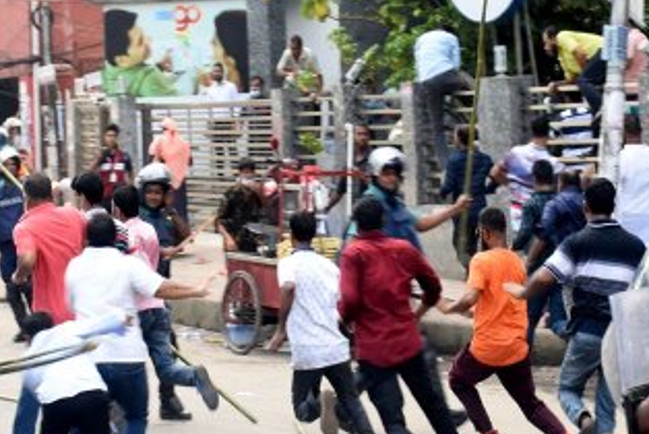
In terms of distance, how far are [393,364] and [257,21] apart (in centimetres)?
1976

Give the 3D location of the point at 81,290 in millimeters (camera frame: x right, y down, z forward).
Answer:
(-1229, 371, 9258)

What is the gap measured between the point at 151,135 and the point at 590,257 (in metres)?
16.8

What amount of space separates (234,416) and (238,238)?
12.5 ft

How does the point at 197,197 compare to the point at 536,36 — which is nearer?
the point at 536,36

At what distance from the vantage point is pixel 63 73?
35703mm

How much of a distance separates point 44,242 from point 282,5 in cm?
1862

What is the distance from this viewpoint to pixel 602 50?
17.4 m

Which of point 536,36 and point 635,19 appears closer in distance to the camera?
point 635,19

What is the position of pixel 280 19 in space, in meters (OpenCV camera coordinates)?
(-0.71, -3.14, 28.99)

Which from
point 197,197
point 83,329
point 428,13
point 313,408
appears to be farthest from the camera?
point 197,197

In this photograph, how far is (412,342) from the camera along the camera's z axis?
9759mm

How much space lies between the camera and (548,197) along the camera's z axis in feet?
45.9

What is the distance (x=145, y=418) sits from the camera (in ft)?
31.1

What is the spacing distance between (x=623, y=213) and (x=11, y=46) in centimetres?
2444

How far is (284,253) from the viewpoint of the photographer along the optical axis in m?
15.3

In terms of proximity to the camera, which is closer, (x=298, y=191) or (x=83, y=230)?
(x=83, y=230)

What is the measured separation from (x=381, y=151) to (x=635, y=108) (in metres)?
5.96

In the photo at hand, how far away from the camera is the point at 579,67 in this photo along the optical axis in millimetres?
18263

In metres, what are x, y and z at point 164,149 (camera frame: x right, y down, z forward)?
(-2.08, -0.87, 23.70)

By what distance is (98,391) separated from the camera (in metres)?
8.61

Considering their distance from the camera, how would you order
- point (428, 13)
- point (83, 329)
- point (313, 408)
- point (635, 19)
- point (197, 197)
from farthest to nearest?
point (197, 197), point (428, 13), point (635, 19), point (313, 408), point (83, 329)

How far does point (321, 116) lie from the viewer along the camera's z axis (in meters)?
22.0
